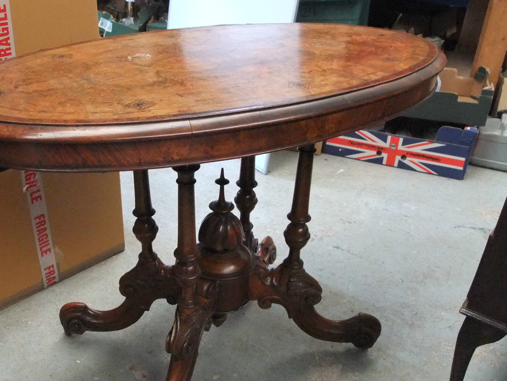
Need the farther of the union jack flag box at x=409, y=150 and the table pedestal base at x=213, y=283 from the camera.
The union jack flag box, by depth.
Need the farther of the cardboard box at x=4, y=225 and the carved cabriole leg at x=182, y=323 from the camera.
The cardboard box, by depth.
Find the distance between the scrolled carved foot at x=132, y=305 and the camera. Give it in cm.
Around 183.1 cm.
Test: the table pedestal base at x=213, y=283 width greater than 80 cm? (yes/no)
No
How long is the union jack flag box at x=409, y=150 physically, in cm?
55.8 cm end to end.
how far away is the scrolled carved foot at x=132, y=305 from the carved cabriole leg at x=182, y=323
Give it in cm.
Somewhere around 25.6 cm.
